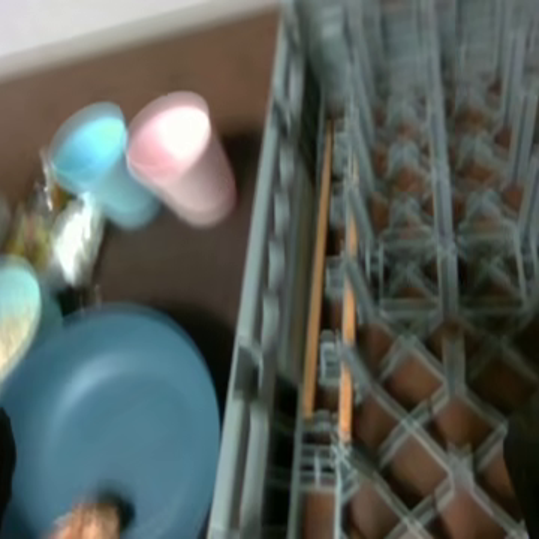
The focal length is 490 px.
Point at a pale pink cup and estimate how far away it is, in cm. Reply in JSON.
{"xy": [175, 142], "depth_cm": 41.9}
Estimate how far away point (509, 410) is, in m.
0.285
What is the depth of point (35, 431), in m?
0.382
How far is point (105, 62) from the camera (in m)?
0.656
